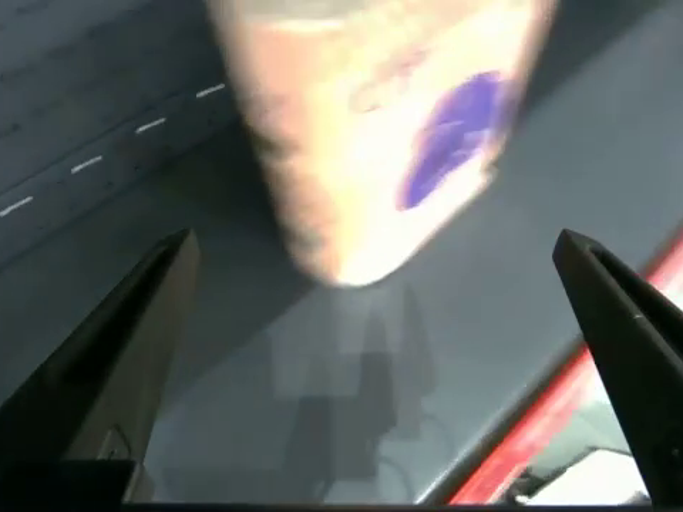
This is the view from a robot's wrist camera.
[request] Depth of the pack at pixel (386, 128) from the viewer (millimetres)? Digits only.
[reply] 185
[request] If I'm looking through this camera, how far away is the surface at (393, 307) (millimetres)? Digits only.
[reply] 291
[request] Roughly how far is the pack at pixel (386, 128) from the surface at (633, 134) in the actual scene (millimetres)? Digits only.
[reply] 263
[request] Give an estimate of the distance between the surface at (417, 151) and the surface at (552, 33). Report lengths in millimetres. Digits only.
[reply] 289
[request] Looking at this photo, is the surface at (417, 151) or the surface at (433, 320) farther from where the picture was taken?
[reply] surface at (433, 320)
